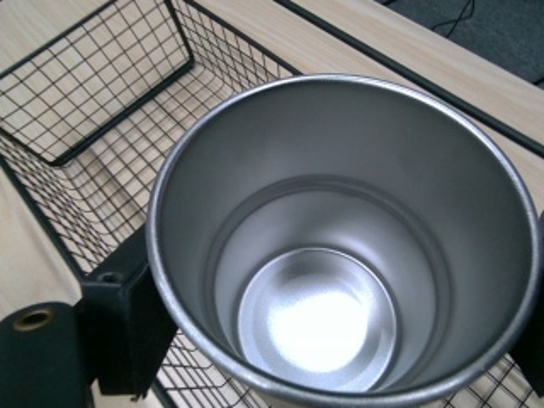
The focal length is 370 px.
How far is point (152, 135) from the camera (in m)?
0.292
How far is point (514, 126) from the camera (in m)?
0.260
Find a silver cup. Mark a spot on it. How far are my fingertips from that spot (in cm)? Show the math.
Where the fingertips would meet: at (321, 225), depth ≈ 11.2 cm
Silver cup: at (344, 233), depth ≈ 12.1 cm
Forward = object depth - fingertip depth = 12.1 - 11.2 = 0.9 cm
Right of the fingertips ≈ 0.8 cm
Down from the fingertips ≈ 0.3 cm
Distance = sqrt(forward^2 + right^2 + down^2) = sqrt(0.9^2 + 0.8^2 + 0.3^2) = 1.2 cm
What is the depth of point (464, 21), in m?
1.190
